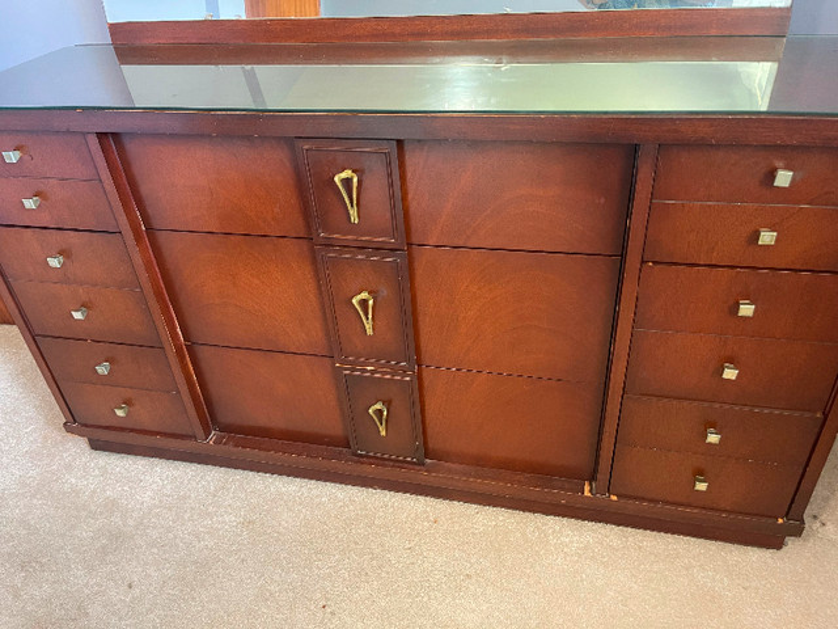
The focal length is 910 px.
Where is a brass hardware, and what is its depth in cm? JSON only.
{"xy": [346, 197], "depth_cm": 162.5}
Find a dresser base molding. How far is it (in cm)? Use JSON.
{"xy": [447, 486], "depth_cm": 196.8}
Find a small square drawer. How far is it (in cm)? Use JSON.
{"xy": [87, 312], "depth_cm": 193.0}
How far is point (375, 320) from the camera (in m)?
1.784
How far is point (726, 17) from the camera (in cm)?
172.6
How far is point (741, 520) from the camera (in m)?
1.824
